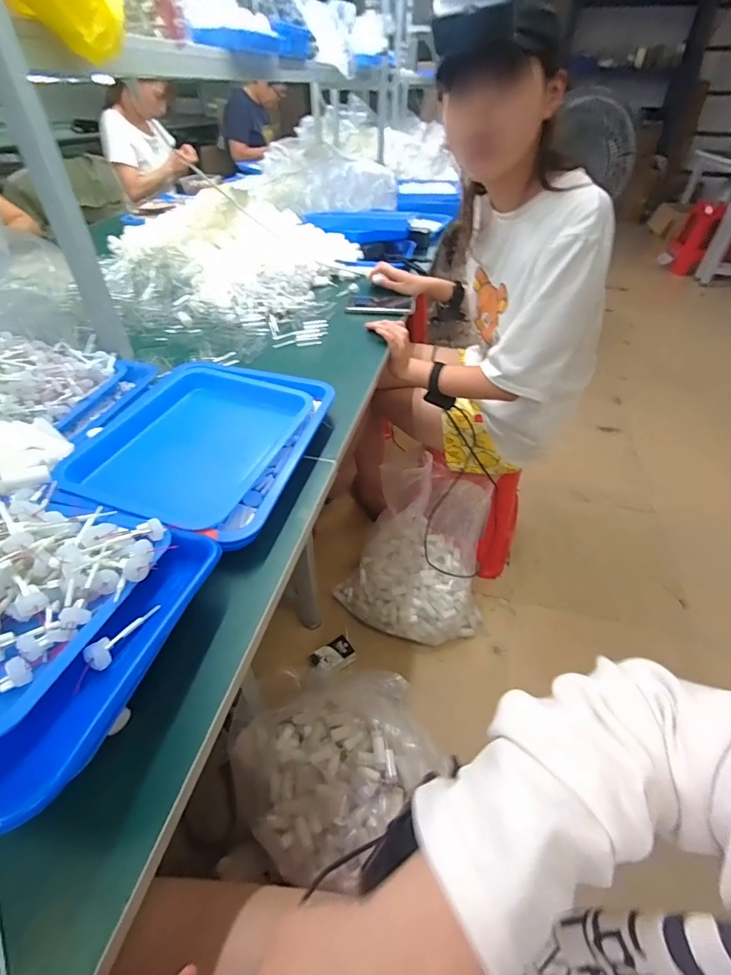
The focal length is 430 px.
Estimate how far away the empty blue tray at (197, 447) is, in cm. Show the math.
Endpoints: (53, 478), (310, 397)
Physical size: about 36.5 cm
Size in the image = sqrt((310 - 53)^2 + (478 - 397)^2) = 269 px
Depth = focal length * physical size / size in the image = 430 * 36.5 / 269 = 58.3 cm
